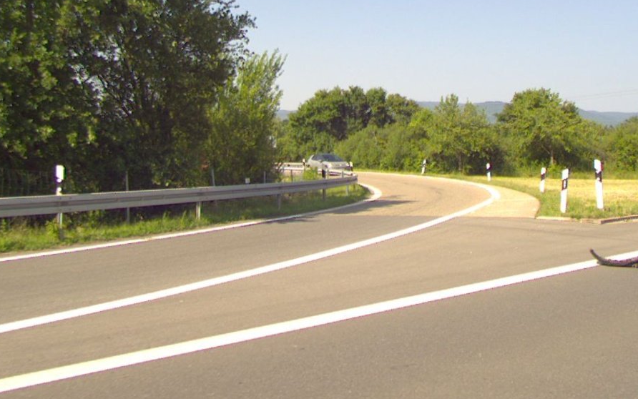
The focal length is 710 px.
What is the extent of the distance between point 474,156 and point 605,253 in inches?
2169

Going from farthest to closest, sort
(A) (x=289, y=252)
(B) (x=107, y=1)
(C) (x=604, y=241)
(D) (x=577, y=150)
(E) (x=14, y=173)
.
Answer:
(D) (x=577, y=150) → (E) (x=14, y=173) → (B) (x=107, y=1) → (C) (x=604, y=241) → (A) (x=289, y=252)

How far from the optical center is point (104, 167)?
16140 millimetres

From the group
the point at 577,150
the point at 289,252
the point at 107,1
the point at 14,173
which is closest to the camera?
the point at 289,252

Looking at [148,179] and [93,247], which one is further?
[148,179]

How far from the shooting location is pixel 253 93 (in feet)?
84.8

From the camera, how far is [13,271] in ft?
30.2

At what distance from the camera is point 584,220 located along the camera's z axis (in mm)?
14694

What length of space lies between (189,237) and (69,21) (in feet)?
19.5

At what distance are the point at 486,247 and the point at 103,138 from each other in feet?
31.6

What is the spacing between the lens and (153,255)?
34.4 ft

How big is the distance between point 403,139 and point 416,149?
1.44 metres

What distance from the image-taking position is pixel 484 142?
58275 millimetres

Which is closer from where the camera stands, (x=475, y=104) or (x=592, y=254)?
(x=592, y=254)

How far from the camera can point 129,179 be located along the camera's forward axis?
1691 cm

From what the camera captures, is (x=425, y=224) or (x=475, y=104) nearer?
(x=425, y=224)

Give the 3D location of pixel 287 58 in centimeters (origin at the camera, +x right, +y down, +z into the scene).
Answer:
(-122, -513, 2650)

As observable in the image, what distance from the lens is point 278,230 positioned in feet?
45.4

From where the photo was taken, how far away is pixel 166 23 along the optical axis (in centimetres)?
1547

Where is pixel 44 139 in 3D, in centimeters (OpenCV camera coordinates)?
(-646, -135, 1661)

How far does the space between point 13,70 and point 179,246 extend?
5.79m

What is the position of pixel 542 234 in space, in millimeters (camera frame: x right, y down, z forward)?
(3839, 575, 12321)

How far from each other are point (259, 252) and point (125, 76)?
316 inches
